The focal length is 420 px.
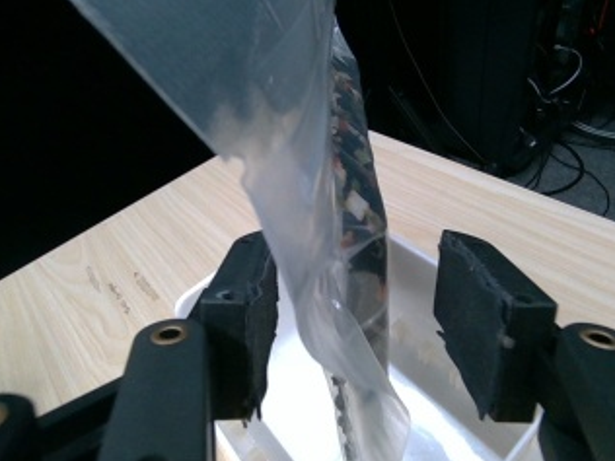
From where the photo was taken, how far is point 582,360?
0.198 ft

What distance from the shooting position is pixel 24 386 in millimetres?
341

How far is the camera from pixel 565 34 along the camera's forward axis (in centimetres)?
132.6

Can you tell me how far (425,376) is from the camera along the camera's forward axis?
10.67 inches

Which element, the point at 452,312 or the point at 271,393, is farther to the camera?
the point at 271,393

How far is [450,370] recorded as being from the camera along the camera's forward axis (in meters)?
0.263

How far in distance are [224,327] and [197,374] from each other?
0.014 meters

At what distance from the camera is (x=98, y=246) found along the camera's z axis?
0.456m

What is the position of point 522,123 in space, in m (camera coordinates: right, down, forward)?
(0.663, -0.330, 1.283)

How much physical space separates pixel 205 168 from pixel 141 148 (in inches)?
6.86

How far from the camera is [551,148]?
1433 mm

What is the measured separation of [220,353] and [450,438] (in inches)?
8.75

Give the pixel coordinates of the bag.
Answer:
[331, 193]

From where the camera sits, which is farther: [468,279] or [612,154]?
[612,154]

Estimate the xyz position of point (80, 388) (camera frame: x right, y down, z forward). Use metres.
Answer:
(-0.175, 0.122, 0.328)

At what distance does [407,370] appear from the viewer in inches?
10.98

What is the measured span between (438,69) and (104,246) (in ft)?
3.914
